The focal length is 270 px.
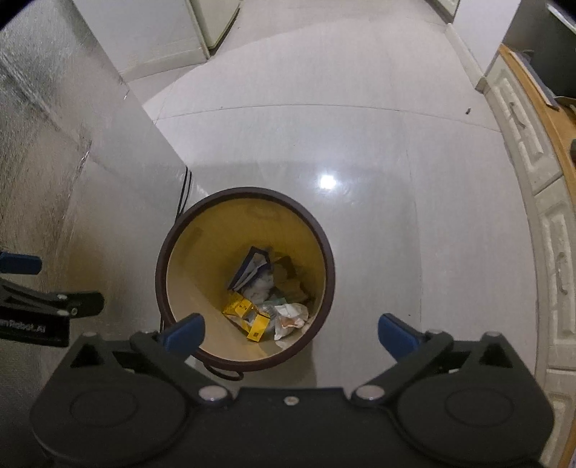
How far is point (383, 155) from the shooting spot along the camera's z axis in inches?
26.12

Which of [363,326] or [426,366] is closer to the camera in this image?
[426,366]

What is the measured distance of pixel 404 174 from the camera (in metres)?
0.65

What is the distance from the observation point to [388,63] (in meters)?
0.77

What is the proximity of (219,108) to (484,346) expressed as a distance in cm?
88.8

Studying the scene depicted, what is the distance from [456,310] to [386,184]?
1.181 ft

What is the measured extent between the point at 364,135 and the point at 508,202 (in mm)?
482

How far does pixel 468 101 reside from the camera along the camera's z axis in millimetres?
705

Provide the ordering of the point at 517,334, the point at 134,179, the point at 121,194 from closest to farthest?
the point at 121,194
the point at 134,179
the point at 517,334

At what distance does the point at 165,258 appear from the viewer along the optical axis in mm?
358

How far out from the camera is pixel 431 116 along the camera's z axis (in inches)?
27.19

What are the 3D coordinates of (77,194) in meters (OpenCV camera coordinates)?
(-0.315, -0.081, 0.288)

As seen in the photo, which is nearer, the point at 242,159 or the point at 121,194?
the point at 121,194

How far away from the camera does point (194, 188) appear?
26.72 inches

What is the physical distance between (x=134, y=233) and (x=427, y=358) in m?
0.53

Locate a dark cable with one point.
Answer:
(183,187)

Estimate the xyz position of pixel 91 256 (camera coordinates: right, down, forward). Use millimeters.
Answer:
(-321, 10, 336)

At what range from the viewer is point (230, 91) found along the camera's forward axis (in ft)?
2.52
